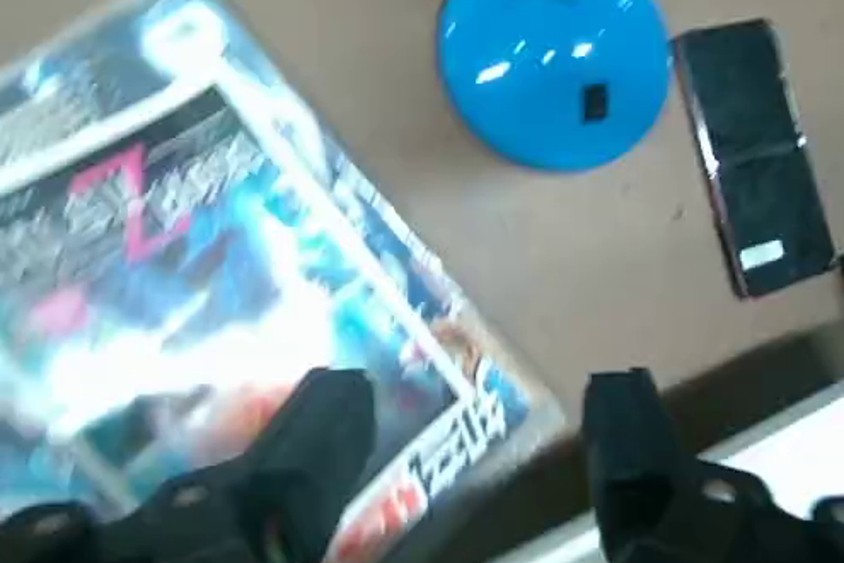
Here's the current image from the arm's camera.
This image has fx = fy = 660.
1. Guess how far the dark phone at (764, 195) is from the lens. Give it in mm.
417
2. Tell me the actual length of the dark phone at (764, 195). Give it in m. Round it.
0.17
